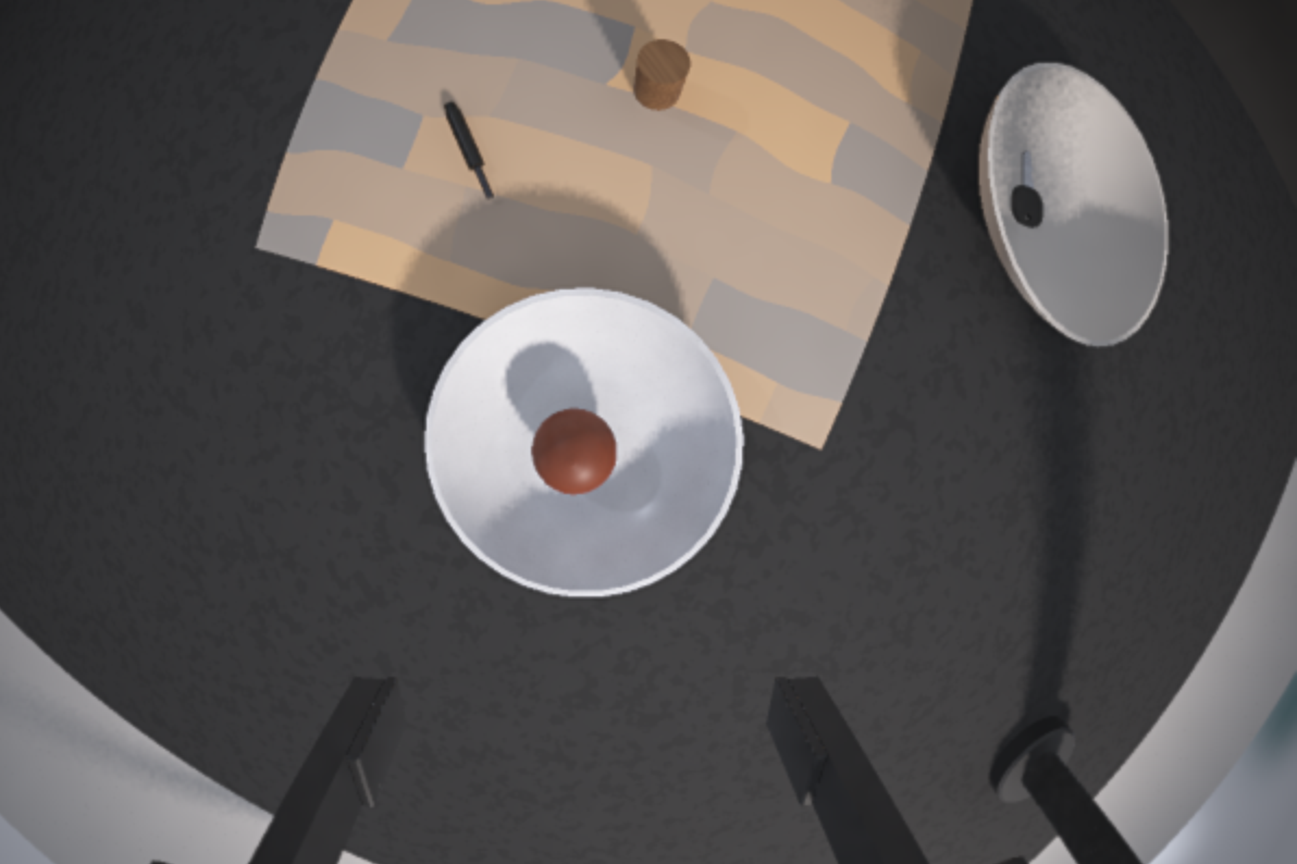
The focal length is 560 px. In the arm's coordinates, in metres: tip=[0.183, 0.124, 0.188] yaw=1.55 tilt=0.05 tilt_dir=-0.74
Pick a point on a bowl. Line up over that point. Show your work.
Bowl: pixel (649, 418)
Going straight down, the gripper lands at: (596, 480)
Gap right in the picture ~ 0.026 m
Gap up in the picture ~ 0.022 m
Picture right, in the arm's axes = (cos(yaw), sin(yaw)) = (cos(1.55), sin(1.55)) = (0.021, 1.000)
Picture up, in the arm's axes = (-sin(yaw), cos(yaw)) = (-1.000, 0.021)
Move = gap right * picture right + gap up * picture up = 0.026 * (0.021, 1.000) + 0.022 * (-1.000, 0.021) = (-0.021, 0.026) m
Target = tip + move = (0.183, 0.124) + (-0.021, 0.026) = (0.162, 0.150) m
Distance to move = sqrt((-0.021)**2 + 0.026**2) = 0.033 m
Lined up already (within 0.02 m)? 0.033 >= 0.02, so no
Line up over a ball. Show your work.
Ball: pixel (573, 451)
Going straight down, the gripper lands at: (596, 480)
Gap right in the picture ~ -0.009 m
Gap up in the picture ~ 0.015 m
Picture right, in the arm's axes = (cos(yaw), sin(yaw)) = (cos(1.55), sin(1.55)) = (0.021, 1.000)
Picture up, in the arm's axes = (-sin(yaw), cos(yaw)) = (-1.000, 0.021)
Move = gap right * picture right + gap up * picture up = -0.009 * (0.021, 1.000) + 0.015 * (-1.000, 0.021) = (-0.015, -0.009) m
Target = tip + move = (0.183, 0.124) + (-0.015, -0.009) = (0.168, 0.115) m
Distance to move = sqrt((-0.015)**2 + (-0.009)**2) = 0.017 m
Lined up already (within 0.02 m)? 0.017 < 0.02, so yes
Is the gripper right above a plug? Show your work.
Plug: pixel (466, 144)
Going straight down, the gripper lands at: (596, 480)
Gap right in the picture ~ -0.063 m
Gap up in the picture ~ 0.157 m
Picture right, in the arm's axes = (cos(yaw), sin(yaw)) = (cos(1.55), sin(1.55)) = (0.021, 1.000)
Picture up, in the arm's axes = (-sin(yaw), cos(yaw)) = (-1.000, 0.021)
Move = gap right * picture right + gap up * picture up = -0.063 * (0.021, 1.000) + 0.157 * (-1.000, 0.021) = (-0.158, -0.060) m
Target = tip + move = (0.183, 0.124) + (-0.158, -0.060) = (0.025, 0.064) m
Distance to move = sqrt((-0.158)**2 + (-0.060)**2) = 0.169 m
Lined up (within 0.02 m)? 0.169 >= 0.02, so no
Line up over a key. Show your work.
Key: pixel (1028, 199)
Going straight down, the gripper lands at: (596, 480)
Gap right in the picture ~ 0.246 m
Gap up in the picture ~ 0.161 m
Picture right, in the arm's axes = (cos(yaw), sin(yaw)) = (cos(1.55), sin(1.55)) = (0.021, 1.000)
Picture up, in the arm's axes = (-sin(yaw), cos(yaw)) = (-1.000, 0.021)
Move = gap right * picture right + gap up * picture up = 0.246 * (0.021, 1.000) + 0.161 * (-1.000, 0.021) = (-0.156, 0.249) m
Target = tip + move = (0.183, 0.124) + (-0.156, 0.249) = (0.027, 0.373) m
Distance to move = sqrt((-0.156)**2 + 0.249**2) = 0.294 m
Lined up already (within 0.02 m)? 0.294 >= 0.02, so no
